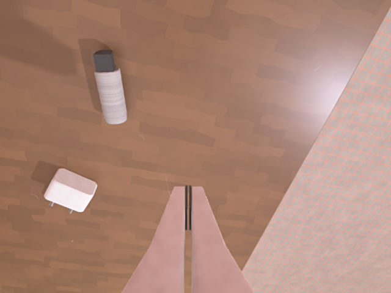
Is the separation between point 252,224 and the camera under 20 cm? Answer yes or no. No.
